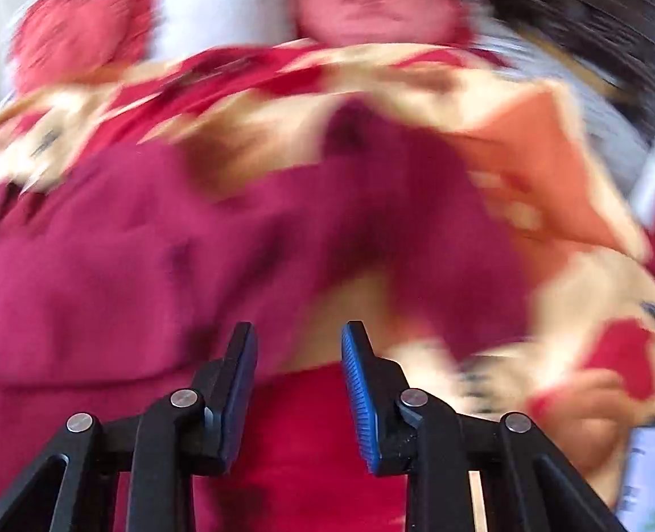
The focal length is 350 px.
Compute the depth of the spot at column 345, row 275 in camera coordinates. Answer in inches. The camera is 7.3 inches from the spot at column 345, row 275.
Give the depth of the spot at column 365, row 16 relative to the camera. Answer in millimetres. About 568 millimetres.
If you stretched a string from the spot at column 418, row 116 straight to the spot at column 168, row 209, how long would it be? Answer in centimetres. Somewhere around 30.0 centimetres.
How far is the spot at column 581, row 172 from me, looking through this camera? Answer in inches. Roughly 11.6 inches.
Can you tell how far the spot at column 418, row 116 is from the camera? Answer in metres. Its depth is about 0.366 metres.
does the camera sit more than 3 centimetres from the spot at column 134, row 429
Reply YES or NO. YES
